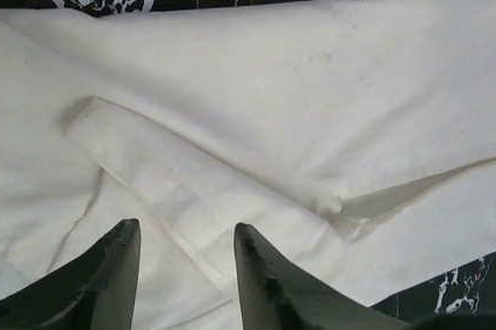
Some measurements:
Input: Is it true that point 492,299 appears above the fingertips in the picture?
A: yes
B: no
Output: B
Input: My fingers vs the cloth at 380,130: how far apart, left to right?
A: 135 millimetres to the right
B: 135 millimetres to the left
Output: A
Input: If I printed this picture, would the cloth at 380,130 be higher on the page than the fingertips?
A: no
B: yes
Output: B
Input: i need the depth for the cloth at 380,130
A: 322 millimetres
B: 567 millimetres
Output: A
